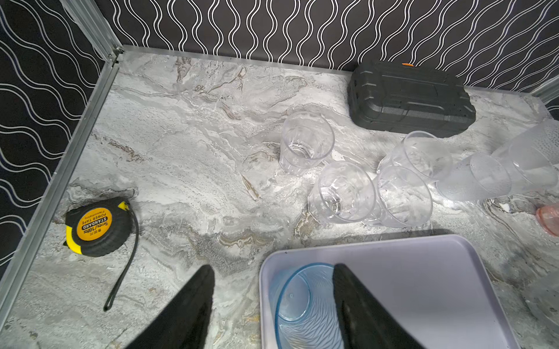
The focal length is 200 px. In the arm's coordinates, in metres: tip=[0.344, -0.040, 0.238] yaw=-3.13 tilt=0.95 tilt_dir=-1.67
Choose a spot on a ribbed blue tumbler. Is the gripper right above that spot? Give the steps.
Ribbed blue tumbler: at (301, 308)
Where the gripper would land: (253, 272)
Offset right in the image ≈ 0.071 m
Offset up in the image ≈ -0.042 m
Image right, in the arm's axes = (cos(yaw), sin(yaw)) = (cos(-3.13), sin(-3.13)) = (-1.000, -0.012)
Image up, in the arm's axes = (-sin(yaw), cos(yaw)) = (0.012, -1.000)
Move = offset right × image right + offset up × image up = 0.071 × (-1.000, -0.012) + (-0.042) × (0.012, -1.000) = (-0.072, 0.041) m
Goal = tip + move = (0.344, -0.040) + (-0.072, 0.041) = (0.272, 0.001) m
Length of the move = √((-0.072)² + 0.041²) = 0.083 m
Lined up (within 0.02 m)? 0.083 ≥ 0.02, so no
